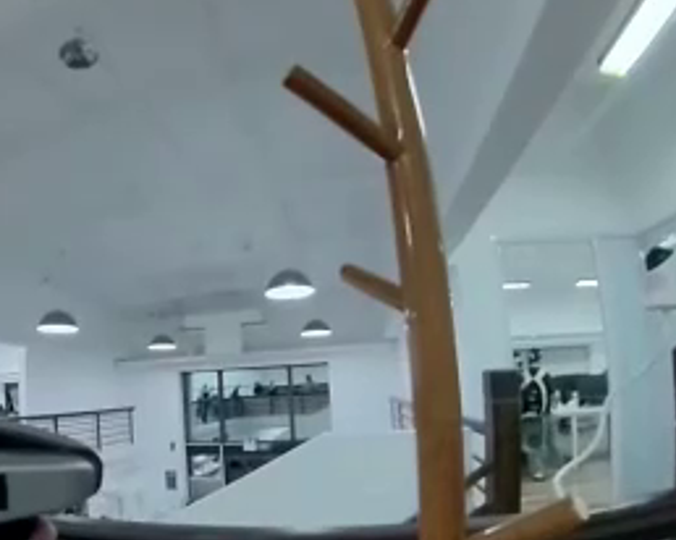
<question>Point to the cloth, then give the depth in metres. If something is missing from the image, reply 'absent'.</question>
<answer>absent</answer>
<question>The point at (176, 116) nearer to the lens than the rack located at (428, 310)? If something is missing from the image, reply 'absent'.</question>
<answer>no</answer>
<question>How far is the point at (603, 200) located from the point at (307, 412) (metres)? Round it. Use a full sentence.</question>
<answer>The segment joining the point at (603, 200) and the point at (307, 412) has a length of 4.7m.</answer>
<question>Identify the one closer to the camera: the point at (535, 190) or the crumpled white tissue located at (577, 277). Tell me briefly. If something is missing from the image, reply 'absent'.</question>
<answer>absent</answer>
